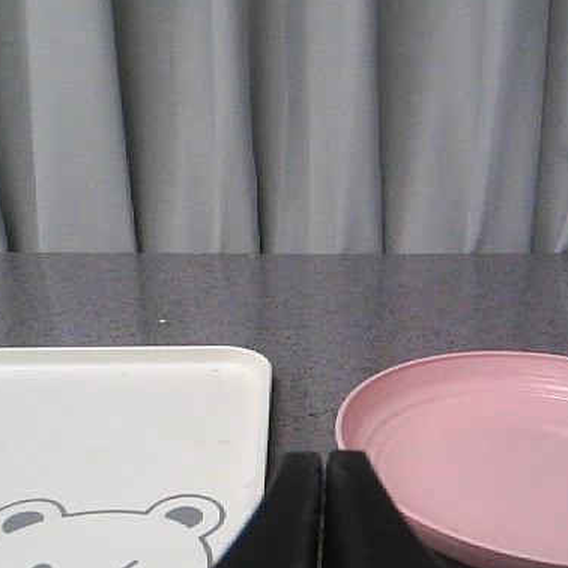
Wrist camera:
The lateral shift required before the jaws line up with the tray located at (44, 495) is 12.8 centimeters to the left.
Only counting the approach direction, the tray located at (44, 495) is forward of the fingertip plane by 19.4 centimeters.
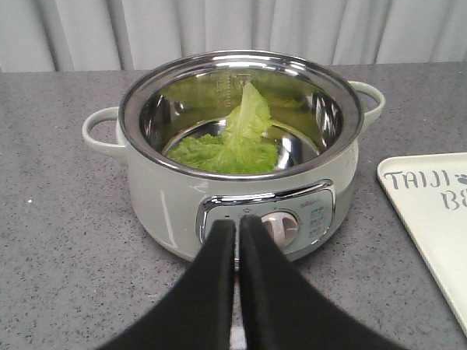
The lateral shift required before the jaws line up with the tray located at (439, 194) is 24.8 centimeters to the right.
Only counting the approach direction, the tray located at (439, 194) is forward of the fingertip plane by 29.8 centimeters.
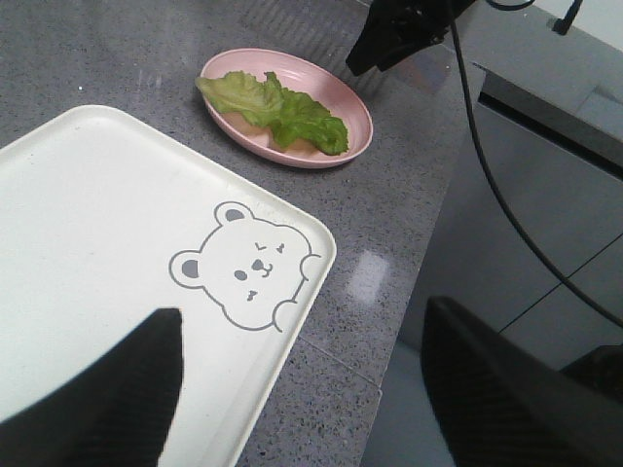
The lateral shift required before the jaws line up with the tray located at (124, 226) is 13.0 centimeters to the left.
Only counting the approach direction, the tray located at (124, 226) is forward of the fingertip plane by 24.5 centimeters.
